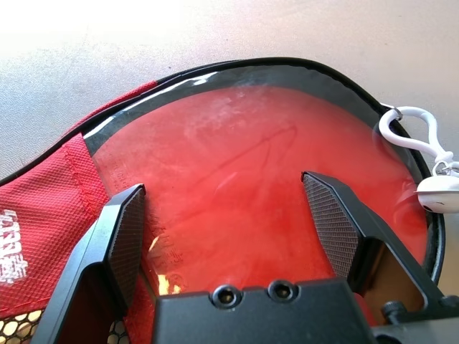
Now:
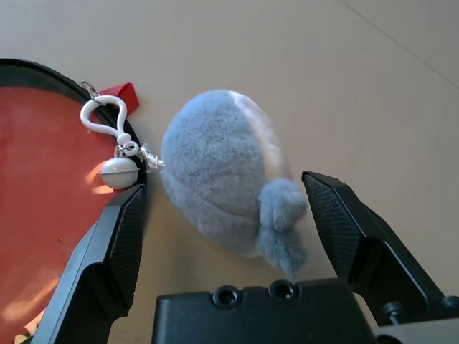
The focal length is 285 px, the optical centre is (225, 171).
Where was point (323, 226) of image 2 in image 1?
on the gripper
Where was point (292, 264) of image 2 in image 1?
out of view
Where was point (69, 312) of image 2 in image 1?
on the gripper
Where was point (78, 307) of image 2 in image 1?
on the gripper
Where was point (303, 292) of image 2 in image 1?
on the gripper
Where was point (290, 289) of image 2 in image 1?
on the gripper
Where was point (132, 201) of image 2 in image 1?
on the gripper
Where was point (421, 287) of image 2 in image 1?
on the gripper
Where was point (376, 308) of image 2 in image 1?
on the gripper
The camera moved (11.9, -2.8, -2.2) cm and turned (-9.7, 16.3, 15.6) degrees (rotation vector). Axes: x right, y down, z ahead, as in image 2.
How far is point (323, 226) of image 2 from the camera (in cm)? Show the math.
In image 1: it moves with the camera, so can't triangulate
Depth ≈ 11.6 cm
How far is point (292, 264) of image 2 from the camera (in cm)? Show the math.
In image 1: out of view, so can't triangulate
Depth ≈ 12.1 cm
